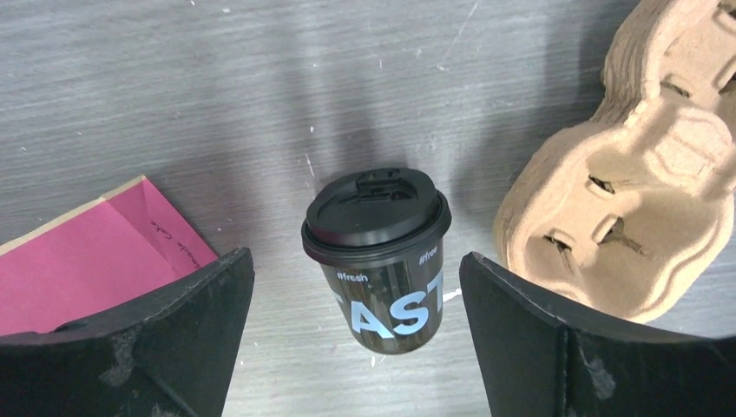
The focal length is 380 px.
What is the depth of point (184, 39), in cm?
24.4
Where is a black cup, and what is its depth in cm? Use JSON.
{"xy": [379, 219], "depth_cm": 20.2}
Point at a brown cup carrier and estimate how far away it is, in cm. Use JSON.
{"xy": [614, 223], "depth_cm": 24.2}
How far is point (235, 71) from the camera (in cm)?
25.0
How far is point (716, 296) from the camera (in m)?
0.292
